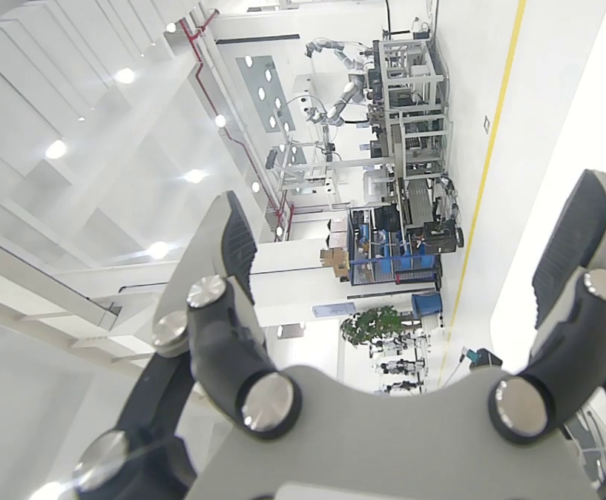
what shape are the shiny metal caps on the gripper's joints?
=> they're round, like flat discs.
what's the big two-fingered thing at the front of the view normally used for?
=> it's a gripper, used for grabbing and holding objects.
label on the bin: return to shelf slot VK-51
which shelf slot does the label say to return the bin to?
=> slot VK-51
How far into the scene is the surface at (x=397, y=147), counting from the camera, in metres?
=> 4.15 metres from the camera.
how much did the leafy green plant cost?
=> can't tell from the photo
